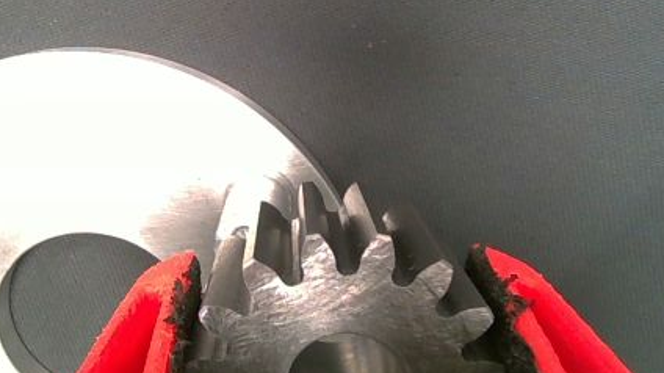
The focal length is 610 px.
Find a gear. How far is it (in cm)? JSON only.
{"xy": [340, 325], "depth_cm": 7.5}
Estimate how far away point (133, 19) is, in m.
0.14
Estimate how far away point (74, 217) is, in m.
0.15
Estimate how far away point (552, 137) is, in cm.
14.5
